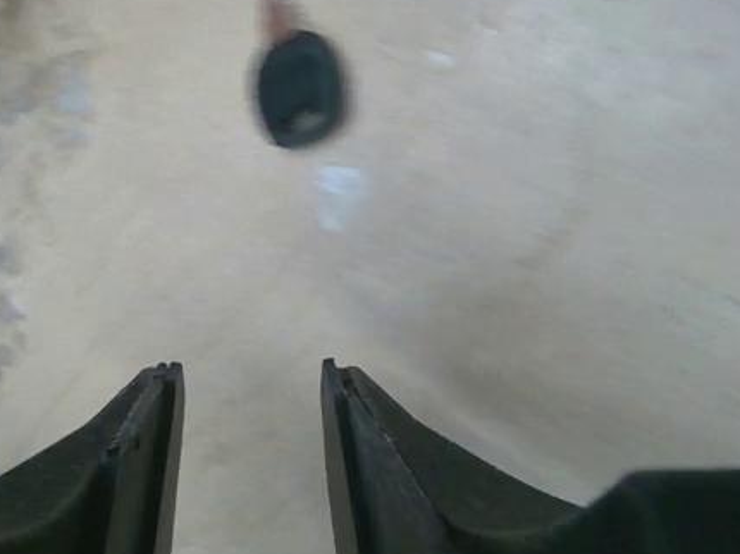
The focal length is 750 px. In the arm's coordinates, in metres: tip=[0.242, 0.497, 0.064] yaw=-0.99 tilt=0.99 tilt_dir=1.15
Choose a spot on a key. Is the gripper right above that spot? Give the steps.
Key: pixel (296, 80)
Where the gripper would land: (376, 333)
Error right in the picture ≈ -0.023 m
Error up in the picture ≈ 0.064 m
Picture right, in the arm's axes = (cos(yaw), sin(yaw)) = (cos(-0.99), sin(-0.99)) = (0.549, -0.836)
Picture up, in the arm's axes = (-sin(yaw), cos(yaw)) = (0.836, 0.549)
Move = error right * picture right + error up * picture up = -0.023 * (0.549, -0.836) + 0.064 * (0.836, 0.549) = (0.041, 0.054) m
Target = tip + move = (0.242, 0.497) + (0.041, 0.054) = (0.283, 0.551) m
Length of the move = sqrt(0.041^2 + 0.054^2) = 0.068 m
Lined up (within 0.02 m)? 0.068 >= 0.02, so no
